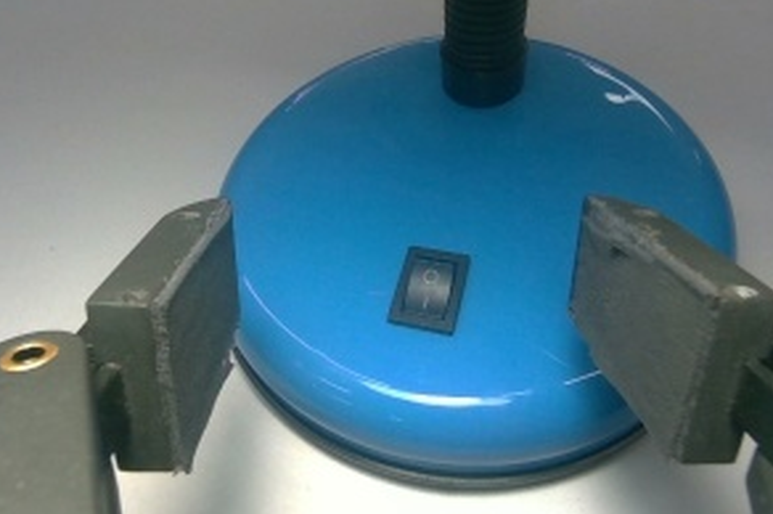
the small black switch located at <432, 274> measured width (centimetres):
1.5
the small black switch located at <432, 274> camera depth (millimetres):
137
